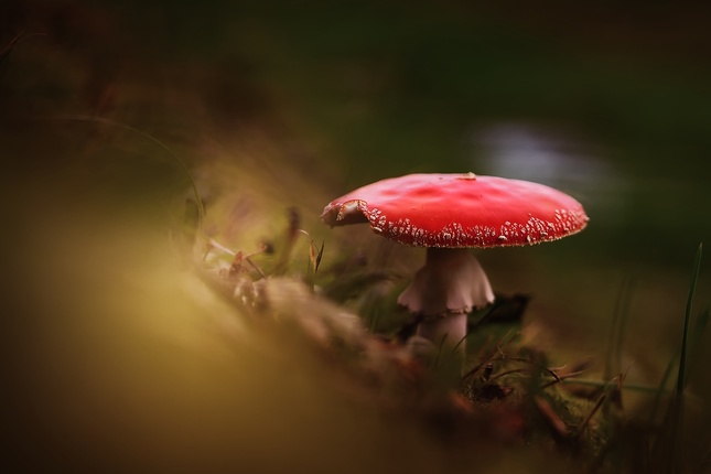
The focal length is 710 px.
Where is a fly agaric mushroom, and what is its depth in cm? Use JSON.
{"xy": [455, 233], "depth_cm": 29.1}
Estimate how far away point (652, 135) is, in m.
0.33
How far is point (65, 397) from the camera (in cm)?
19.6
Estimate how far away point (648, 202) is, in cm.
32.0
